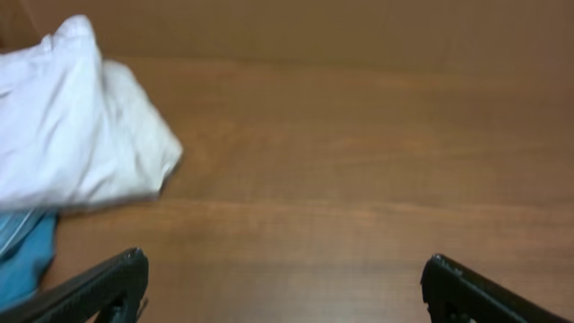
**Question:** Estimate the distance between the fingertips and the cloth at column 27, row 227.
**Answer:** 0.28 m.

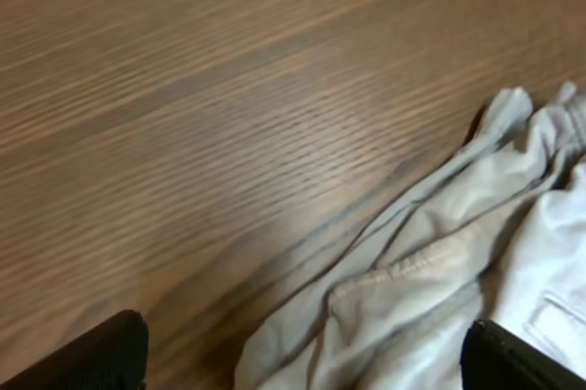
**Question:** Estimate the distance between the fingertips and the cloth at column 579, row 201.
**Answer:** 0.19 m.

